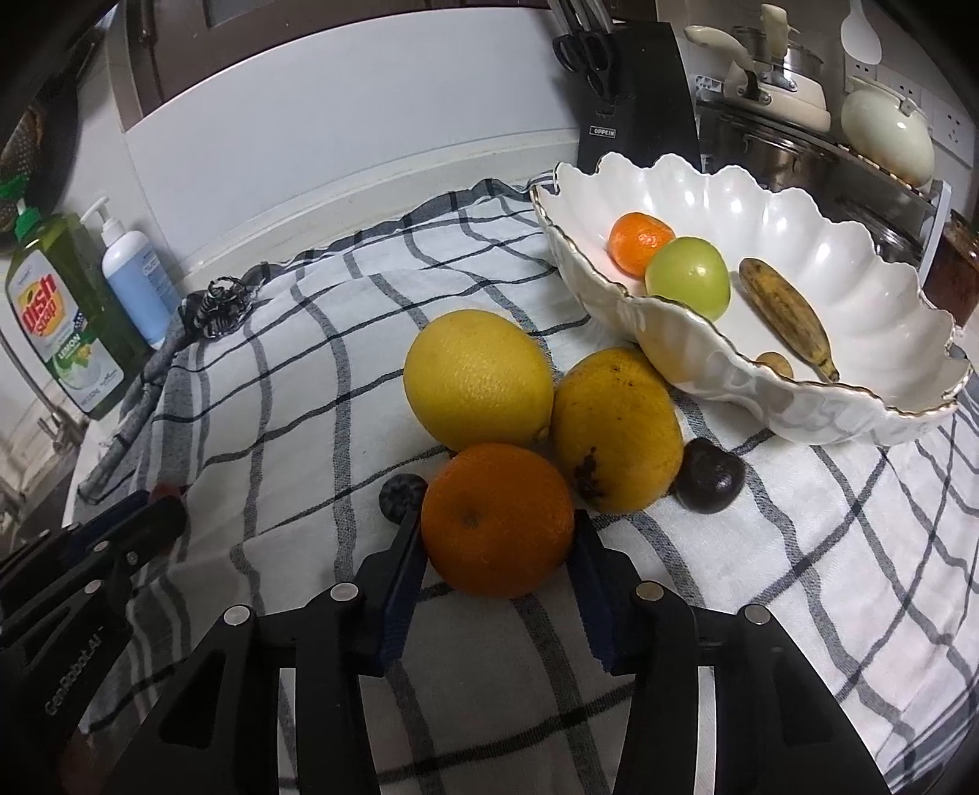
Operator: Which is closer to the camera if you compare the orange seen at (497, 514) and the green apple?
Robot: The orange
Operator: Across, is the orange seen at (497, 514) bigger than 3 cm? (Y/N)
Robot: Y
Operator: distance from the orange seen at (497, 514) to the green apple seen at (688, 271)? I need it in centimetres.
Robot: 14.7 cm
